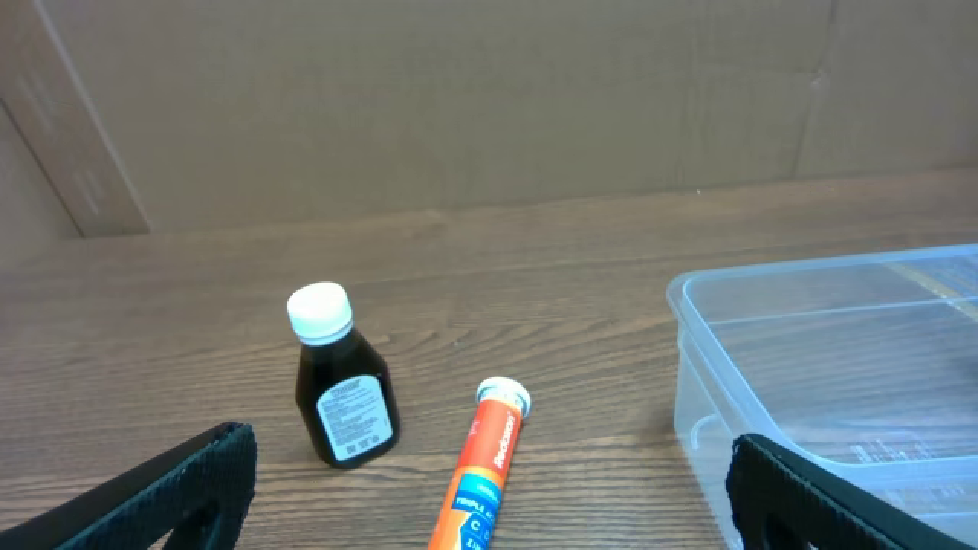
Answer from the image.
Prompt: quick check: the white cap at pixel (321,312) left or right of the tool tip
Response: left

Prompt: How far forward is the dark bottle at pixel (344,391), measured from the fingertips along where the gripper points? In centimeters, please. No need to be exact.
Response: roughly 14 centimeters

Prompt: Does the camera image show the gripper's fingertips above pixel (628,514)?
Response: yes

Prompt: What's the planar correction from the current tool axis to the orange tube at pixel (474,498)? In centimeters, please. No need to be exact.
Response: 1 centimeter to the left and 13 centimeters down

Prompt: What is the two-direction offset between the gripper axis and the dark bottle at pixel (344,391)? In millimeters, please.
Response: 78 millimeters to the left and 101 millimeters down

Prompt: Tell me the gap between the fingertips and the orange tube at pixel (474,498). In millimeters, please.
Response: roughly 163 millimeters

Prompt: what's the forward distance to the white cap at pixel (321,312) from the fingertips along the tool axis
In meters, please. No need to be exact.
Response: roughly 0.15 meters

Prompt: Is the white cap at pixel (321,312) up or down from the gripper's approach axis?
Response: down

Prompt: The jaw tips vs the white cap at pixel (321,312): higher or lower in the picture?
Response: lower

